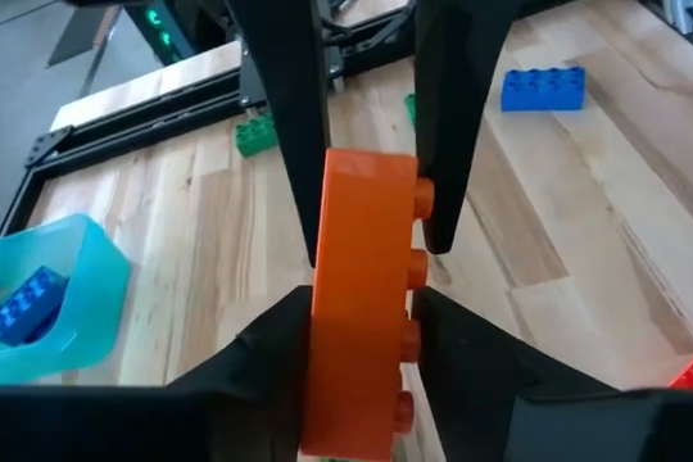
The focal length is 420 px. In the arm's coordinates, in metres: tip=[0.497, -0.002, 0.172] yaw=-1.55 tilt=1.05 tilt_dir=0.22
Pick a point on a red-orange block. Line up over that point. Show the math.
Red-orange block: at (370, 267)
Spot straight below the gripper: (370, 307)
Offset right in the image ≈ 0.006 m
Offset up in the image ≈ -0.003 m
Image right, in the arm's axes = (cos(yaw), sin(yaw)) = (cos(-1.55), sin(-1.55)) = (0.021, -1.000)
Image up, in the arm's axes = (-sin(yaw), cos(yaw)) = (1.000, 0.021)
Move = offset right × image right + offset up × image up = 0.006 × (0.021, -1.000) + (-0.003) × (1.000, 0.021) = (-0.003, -0.006) m
New position = tip + move = (0.497, -0.002) + (-0.003, -0.006) = (0.494, -0.008) m
Distance to move = √((-0.003)² + (-0.006)²) = 0.007 m
Lined up already (within 0.02 m)? 0.007 < 0.02, so yes
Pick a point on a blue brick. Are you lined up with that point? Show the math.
Blue brick: at (538, 89)
Spot straight below the gripper: (370, 307)
Offset right in the image ≈ 0.123 m
Offset up in the image ≈ 0.260 m
Image right, in the arm's axes = (cos(yaw), sin(yaw)) = (cos(-1.55), sin(-1.55)) = (0.021, -1.000)
Image up, in the arm's axes = (-sin(yaw), cos(yaw)) = (1.000, 0.021)
Move = offset right × image right + offset up × image up = 0.123 × (0.021, -1.000) + 0.260 × (1.000, 0.021) = (0.263, -0.118) m
New position = tip + move = (0.497, -0.002) + (0.263, -0.118) = (0.760, -0.120) m
Distance to move = √(0.263² + (-0.118)²) = 0.288 m
Lined up (within 0.02 m)? 0.288 ≥ 0.02, so no
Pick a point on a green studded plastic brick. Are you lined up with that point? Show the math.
Green studded plastic brick: at (256, 135)
Spot straight below the gripper: (370, 307)
Offset right in the image ≈ -0.144 m
Offset up in the image ≈ 0.299 m
Image right, in the arm's axes = (cos(yaw), sin(yaw)) = (cos(-1.55), sin(-1.55)) = (0.021, -1.000)
Image up, in the arm's axes = (-sin(yaw), cos(yaw)) = (1.000, 0.021)
Move = offset right × image right + offset up × image up = -0.144 × (0.021, -1.000) + 0.299 × (1.000, 0.021) = (0.296, 0.150) m
New position = tip + move = (0.497, -0.002) + (0.296, 0.150) = (0.793, 0.148) m
Distance to move = √(0.296² + 0.150²) = 0.332 m
Lined up (within 0.02 m)? 0.332 ≥ 0.02, so no
